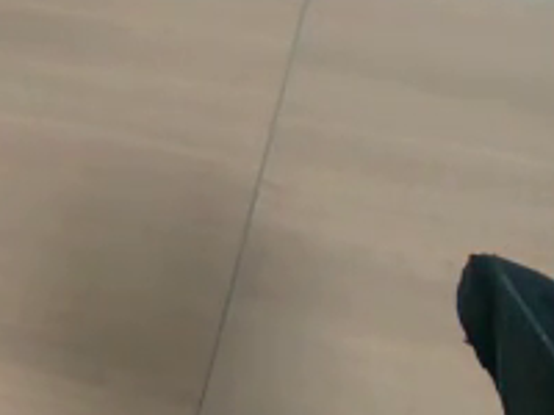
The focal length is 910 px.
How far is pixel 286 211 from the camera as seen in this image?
518 mm

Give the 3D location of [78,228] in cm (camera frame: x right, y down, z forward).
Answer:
(-10.8, 1.1, 49.2)

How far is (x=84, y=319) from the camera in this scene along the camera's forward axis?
454mm

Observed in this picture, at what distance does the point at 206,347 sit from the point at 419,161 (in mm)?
178

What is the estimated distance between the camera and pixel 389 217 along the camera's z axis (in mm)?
524

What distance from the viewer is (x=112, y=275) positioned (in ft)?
1.555

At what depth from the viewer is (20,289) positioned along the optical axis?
1.508 feet

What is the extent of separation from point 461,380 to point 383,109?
7.43 inches

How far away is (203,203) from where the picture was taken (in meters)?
0.516

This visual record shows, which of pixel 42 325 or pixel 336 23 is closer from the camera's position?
pixel 42 325

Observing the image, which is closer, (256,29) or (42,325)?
(42,325)

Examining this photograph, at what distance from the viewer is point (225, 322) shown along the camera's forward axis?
1.525 ft

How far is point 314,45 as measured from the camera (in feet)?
2.011

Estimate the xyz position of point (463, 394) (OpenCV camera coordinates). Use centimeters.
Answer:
(8.6, 8.9, 45.3)

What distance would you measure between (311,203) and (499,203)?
10.1cm

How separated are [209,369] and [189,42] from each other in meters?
0.244

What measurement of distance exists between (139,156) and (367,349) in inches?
6.84

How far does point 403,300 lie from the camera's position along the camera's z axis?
48.7 cm

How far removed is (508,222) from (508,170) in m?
0.040

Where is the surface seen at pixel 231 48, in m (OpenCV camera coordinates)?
(-0.032, -0.102, 0.603)

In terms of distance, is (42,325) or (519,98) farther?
(519,98)
